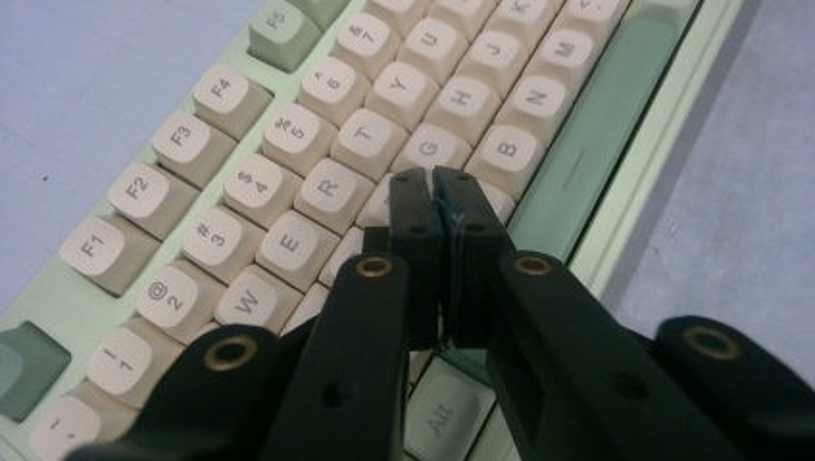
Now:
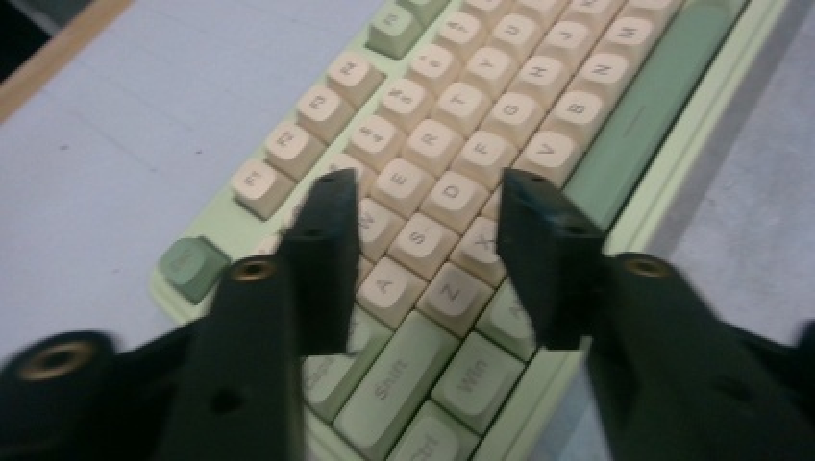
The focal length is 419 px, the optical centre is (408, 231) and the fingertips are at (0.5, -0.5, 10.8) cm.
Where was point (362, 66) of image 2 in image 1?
[238, 85]
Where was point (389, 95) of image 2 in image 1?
[275, 126]
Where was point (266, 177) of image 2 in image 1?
[111, 243]
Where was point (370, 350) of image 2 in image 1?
out of view
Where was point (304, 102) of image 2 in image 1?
[162, 135]
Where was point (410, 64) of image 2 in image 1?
[302, 83]
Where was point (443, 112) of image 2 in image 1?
[345, 150]
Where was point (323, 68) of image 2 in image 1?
[195, 80]
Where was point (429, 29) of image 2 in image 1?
[327, 35]
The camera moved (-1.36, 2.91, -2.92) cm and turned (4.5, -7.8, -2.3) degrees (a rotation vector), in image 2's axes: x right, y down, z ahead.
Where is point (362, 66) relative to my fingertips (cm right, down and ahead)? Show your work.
Same point in image 1: (238, 85)
Lens distortion: small
With the camera's turn undone = (238, 85) rotated by (-4.5, 7.8, 2.3) degrees = (309, 121)
Disparity in y = 121 - 66 = 55 px
Pixels from centre = 121 - 231 = -110 px
Depth = (focal length · move down - pixels from centre · move ahead) / disparity = (419 · 2.91 - (-110) · (-2.92)) / 55 = (1219.29 - 321.2) / 55 = 898.09 / 55 = 16.3 cm
Right of the camera = (x - centre x) · depth / focal length = (362 - 408) · 16.3 / 419 = -1.8 cm
Down from the camera = (y - centre y) · depth / focal length = (66 - 231) · 16.3 / 419 = -6.4 cm
From the fingertips = (right, down, depth) - fingertips = (-1.8, -6.4, 16.3) - (0.5, -0.5, 10.8) = (-2.3, -5.9, 5.5) cm
Between the fingers? no
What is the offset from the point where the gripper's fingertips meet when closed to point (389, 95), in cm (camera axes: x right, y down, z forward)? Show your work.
Same point in image 1: (275, 126)
Lens distortion: small
With the camera's turn undone = (275, 126) rotated by (-4.5, 7.8, 2.3) degrees = (341, 159)
Disparity in y = 159 - 95 = 64 px
Pixels from centre = 159 - 231 = -72 px
Depth = (focal length · move down - pixels from centre · move ahead) / disparity = (419 · 2.91 - (-72) · (-2.92)) / 64 = (1219.29 - 210.24) / 64 = 1009.05 / 64 = 15.8 cm
Right of the camera = (x - centre x) · depth / focal length = (389 - 408) · 15.8 / 419 = -0.7 cm
Down from the camera = (y - centre y) · depth / focal length = (95 - 231) · 15.8 / 419 = -5.1 cm
From the fingertips = (right, down, depth) - fingertips = (-0.7, -5.1, 15.8) - (0.5, -0.5, 10.8) = (-1.2, -4.6, 5.0) cm
Between the fingers? no
